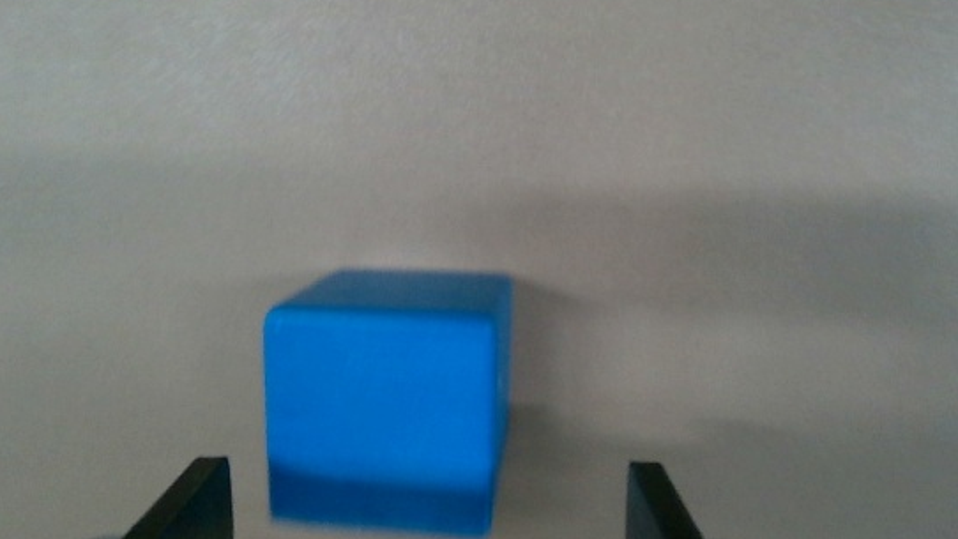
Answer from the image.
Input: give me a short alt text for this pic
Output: blue cube on a plain greyish surface, seen between dark gripper tips
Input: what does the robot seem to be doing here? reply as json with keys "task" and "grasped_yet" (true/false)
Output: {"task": "lining up to pick up a blue block", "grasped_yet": false}
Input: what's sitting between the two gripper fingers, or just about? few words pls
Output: a blue block
Input: What's the left-right, up-down, front-back correction to get the jaws on the blue block at 384,398 in inches? Round it.
Output: In gripper coordinates, the offset from the fingertips to the blue block at 384,398 is 0 inches to the left, 1 inch up and 1 inch back.
